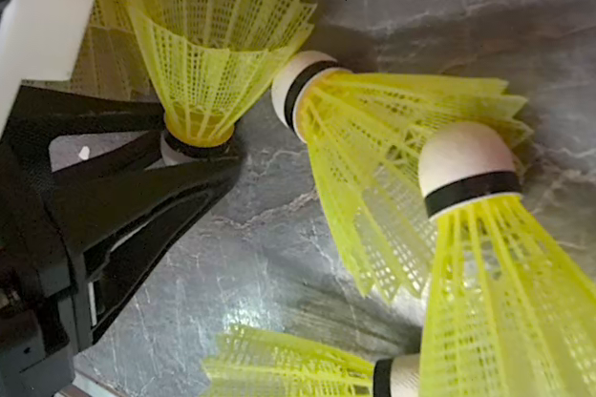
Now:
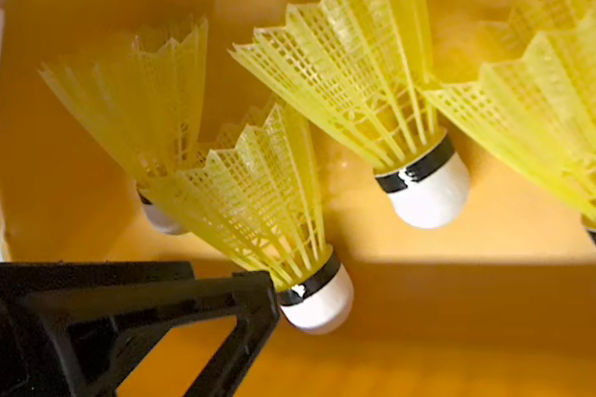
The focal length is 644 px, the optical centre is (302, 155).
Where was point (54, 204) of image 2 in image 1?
out of view
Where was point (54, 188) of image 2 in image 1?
out of view
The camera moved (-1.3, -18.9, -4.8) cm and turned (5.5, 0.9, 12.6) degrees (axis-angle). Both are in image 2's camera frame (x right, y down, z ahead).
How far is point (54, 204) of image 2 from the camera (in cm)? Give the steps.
In image 1: out of view, so can't triangulate
Depth by eye ≈ 26.5 cm
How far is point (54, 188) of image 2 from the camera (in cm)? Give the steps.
In image 1: out of view, so can't triangulate
Depth by eye ≈ 26.6 cm
